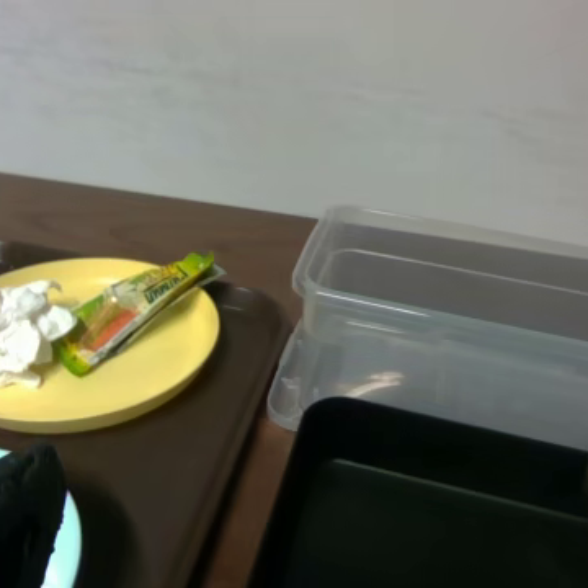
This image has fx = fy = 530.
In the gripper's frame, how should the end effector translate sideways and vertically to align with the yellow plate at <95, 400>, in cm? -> 13.4 cm to the left, 12.2 cm down.
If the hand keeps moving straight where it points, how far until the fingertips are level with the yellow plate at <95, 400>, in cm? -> 19.1 cm.
